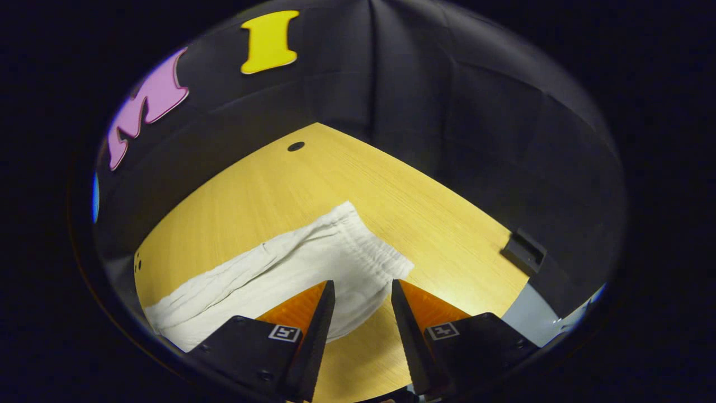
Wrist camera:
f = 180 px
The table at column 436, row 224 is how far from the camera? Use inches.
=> About 9.3 in
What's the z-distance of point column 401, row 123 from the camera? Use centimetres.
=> About 59.8 cm
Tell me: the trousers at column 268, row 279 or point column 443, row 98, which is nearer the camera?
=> The trousers at column 268, row 279
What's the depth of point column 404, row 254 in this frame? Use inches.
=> About 8.4 in
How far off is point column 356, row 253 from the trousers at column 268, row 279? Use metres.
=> About 0.131 m
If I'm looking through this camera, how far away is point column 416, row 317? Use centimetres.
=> About 7.9 cm
